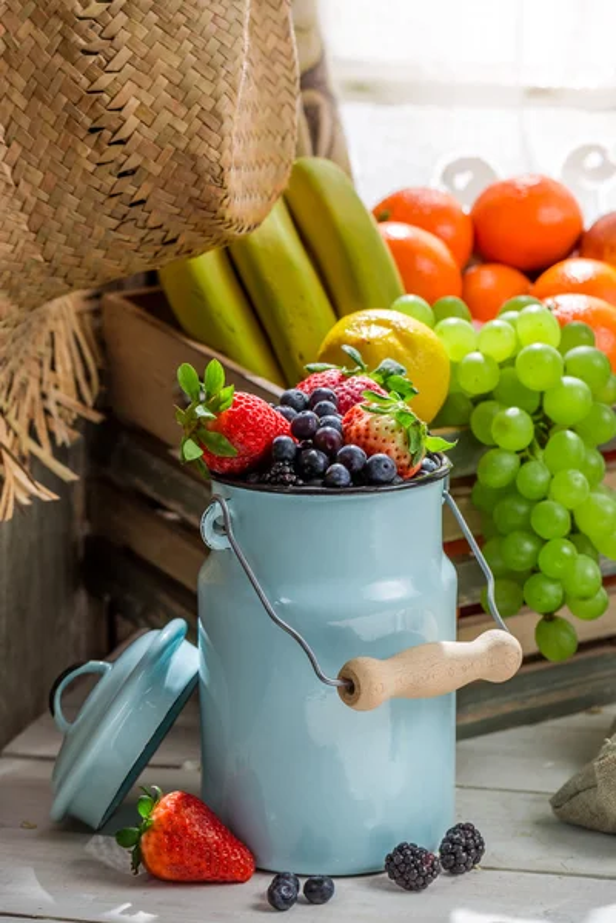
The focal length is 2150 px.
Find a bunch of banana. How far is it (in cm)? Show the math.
Pixel: (287, 277)
Edges: (197, 339), (370, 216)
Size in the image = √((370 − 197)² + (339 − 216)²) = 212 px
Physical size ≈ 11.4 cm
Depth = focal length × physical size / size in the image = 2150 × 11.4 / 212 = 115.6 cm
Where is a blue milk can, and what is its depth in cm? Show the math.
Pixel: (297, 688)
Edges: (331, 491), (331, 873)
Size in the image = 873 − 491 = 382 px
Physical size ≈ 16.8 cm
Depth = focal length × physical size / size in the image = 2150 × 16.8 / 382 = 94.6 cm
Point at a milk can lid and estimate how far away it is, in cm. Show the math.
Pixel: (119, 722)
Edges: (59, 819), (182, 619)
Size in the image = √((182 − 59)² + (819 − 619)²) = 235 px
Physical size ≈ 10.8 cm
Depth = focal length × physical size / size in the image = 2150 × 10.8 / 235 = 98.8 cm
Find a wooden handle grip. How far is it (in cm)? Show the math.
Pixel: (430, 669)
Edges: (339, 689), (521, 649)
Size in the image = √((521 − 339)² + (689 − 649)²) = 186 px
Physical size ≈ 8.0 cm
Depth = focal length × physical size / size in the image = 2150 × 8.0 / 186 = 92.5 cm
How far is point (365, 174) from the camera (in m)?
1.377
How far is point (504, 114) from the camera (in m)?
1.355
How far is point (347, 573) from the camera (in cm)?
94.0
